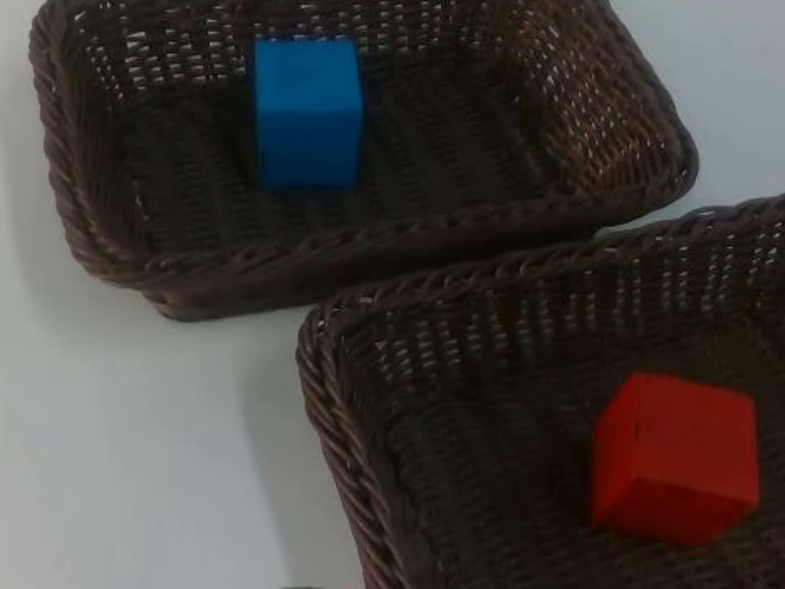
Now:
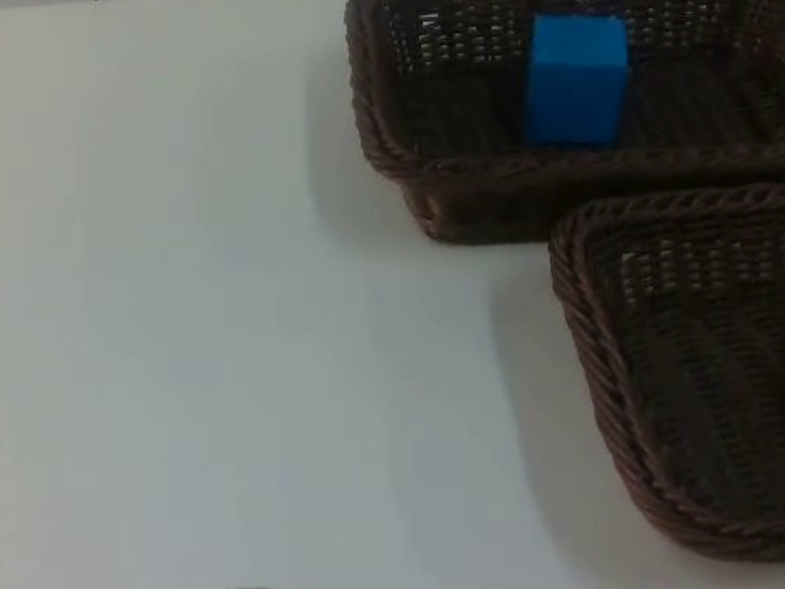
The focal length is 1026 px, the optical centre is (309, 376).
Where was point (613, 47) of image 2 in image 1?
[344, 85]
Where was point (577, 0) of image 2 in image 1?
[302, 9]
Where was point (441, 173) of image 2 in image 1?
[166, 274]
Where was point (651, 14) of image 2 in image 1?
[384, 18]
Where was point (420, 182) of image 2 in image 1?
[142, 284]
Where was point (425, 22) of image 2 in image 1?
[130, 43]
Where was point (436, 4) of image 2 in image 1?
[141, 21]
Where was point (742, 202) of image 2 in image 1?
[496, 276]
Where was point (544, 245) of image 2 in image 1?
[296, 316]
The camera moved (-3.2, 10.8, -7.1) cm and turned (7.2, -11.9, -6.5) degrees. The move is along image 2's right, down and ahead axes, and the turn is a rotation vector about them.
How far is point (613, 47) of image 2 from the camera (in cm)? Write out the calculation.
Same point in image 1: (344, 85)
Lens distortion: small
With the camera's turn undone = (344, 85) rotated by (-7.2, 11.9, 6.5) degrees = (584, 231)
Parallax in y = 231 - 47 = 184 px
Pixels from centre = 231 - 376 = -145 px
Depth = (focal length * move down - pixels from centre * move ahead) / parallax = (1026 * 10.8 - (-145) * (-7.1)) / 184 = (11080.8 - 1029.5) / 184 = 10051.3 / 184 = 54.6 cm
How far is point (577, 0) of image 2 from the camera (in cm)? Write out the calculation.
Same point in image 1: (302, 9)
Lens distortion: small
With the camera's turn undone = (302, 9) rotated by (-7.2, 11.9, 6.5) degrees = (548, 156)
Parallax in y = 156 - 0 = 156 px
Pixels from centre = 156 - 376 = -220 px
Depth = (focal length * move down - pixels from centre * move ahead) / parallax = (1026 * 10.8 - (-220) * (-7.1)) / 156 = (11080.8 - 1562) / 156 = 9518.8 / 156 = 61.0 cm
